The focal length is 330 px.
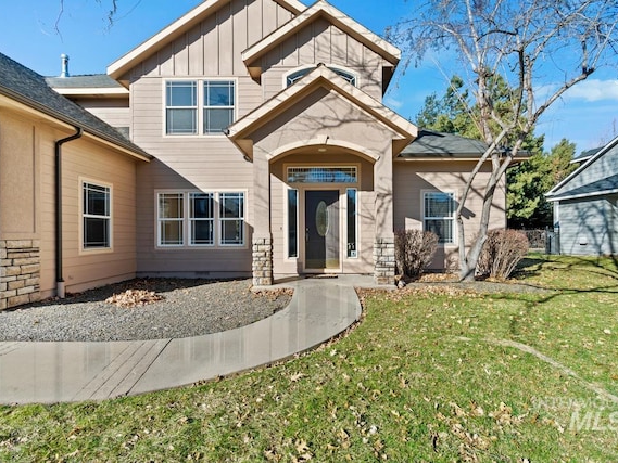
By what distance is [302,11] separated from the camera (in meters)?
10.0

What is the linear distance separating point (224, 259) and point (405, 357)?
24.3ft

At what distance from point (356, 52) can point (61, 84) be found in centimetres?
985

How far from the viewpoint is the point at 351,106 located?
7617 millimetres

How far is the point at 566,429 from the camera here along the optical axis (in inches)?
105

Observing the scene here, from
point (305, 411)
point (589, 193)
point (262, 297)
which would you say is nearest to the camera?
point (305, 411)

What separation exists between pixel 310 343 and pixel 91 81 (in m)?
12.3

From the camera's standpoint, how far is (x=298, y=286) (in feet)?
25.6

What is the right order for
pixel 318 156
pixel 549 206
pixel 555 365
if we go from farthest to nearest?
pixel 549 206, pixel 318 156, pixel 555 365

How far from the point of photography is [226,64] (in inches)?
409

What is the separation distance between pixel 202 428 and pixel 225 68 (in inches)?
405

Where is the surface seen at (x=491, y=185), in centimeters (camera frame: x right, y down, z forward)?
(475, -119, 854)

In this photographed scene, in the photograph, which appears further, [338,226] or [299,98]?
[338,226]

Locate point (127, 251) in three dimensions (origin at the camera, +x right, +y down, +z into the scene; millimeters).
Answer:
(-5303, 573, 9964)

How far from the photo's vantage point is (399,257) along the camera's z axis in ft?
30.1

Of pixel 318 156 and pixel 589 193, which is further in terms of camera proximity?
pixel 589 193

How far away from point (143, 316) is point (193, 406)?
3.44m

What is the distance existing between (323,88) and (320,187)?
282 centimetres

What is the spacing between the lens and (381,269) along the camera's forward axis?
306 inches

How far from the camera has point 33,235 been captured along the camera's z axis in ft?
22.6

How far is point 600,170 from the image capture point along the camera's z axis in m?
16.5

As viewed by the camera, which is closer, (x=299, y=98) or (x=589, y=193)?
(x=299, y=98)

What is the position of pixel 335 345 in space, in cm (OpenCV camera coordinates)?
(35, 152, 444)
